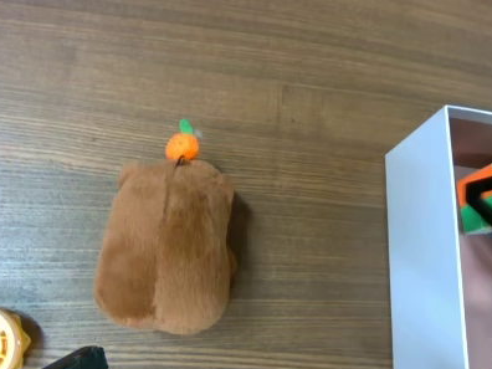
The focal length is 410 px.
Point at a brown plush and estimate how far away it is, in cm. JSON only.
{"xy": [165, 249], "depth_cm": 20.7}
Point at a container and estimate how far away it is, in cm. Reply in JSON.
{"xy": [420, 249], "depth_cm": 28.5}
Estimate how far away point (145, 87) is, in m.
0.32
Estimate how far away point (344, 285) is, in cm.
32.2
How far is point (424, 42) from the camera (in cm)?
40.2
